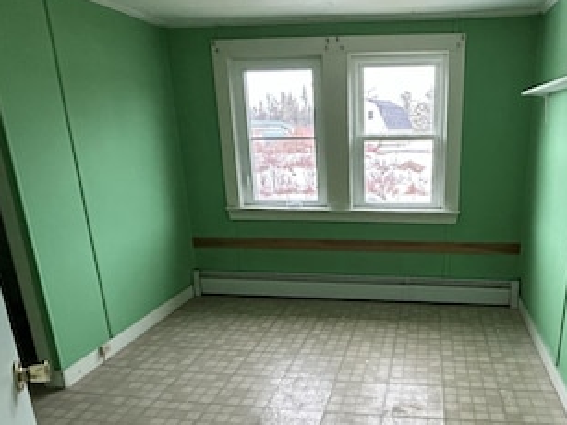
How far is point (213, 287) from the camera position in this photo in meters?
4.65

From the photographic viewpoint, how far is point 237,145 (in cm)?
441

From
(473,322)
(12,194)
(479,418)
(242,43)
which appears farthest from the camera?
(242,43)

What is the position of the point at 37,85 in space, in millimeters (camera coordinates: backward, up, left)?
(-3084, 661, 1320)

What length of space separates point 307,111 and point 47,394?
9.30 ft

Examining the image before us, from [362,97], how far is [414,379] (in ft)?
7.85

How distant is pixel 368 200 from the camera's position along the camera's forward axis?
4.20m

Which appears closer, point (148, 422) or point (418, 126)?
point (148, 422)

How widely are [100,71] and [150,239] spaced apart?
1234mm

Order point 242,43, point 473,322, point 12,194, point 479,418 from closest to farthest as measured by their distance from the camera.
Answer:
point 479,418 → point 12,194 → point 473,322 → point 242,43

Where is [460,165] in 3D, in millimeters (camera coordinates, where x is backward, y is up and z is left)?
(-3829, 376, -1490)

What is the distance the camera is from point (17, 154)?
2901 millimetres

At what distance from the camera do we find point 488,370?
2.78m

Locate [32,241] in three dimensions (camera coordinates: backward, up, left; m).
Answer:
(-2.95, -0.20, 1.36)

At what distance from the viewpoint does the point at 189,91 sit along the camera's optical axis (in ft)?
14.6

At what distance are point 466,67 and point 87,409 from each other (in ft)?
11.5

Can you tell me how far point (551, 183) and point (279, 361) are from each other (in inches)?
85.7

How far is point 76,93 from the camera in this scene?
3.37 metres

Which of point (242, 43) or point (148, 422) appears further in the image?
point (242, 43)

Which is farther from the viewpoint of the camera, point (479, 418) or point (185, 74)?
point (185, 74)

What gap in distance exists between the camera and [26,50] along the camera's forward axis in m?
3.04

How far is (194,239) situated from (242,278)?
22.5 inches

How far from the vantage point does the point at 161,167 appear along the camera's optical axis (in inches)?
168
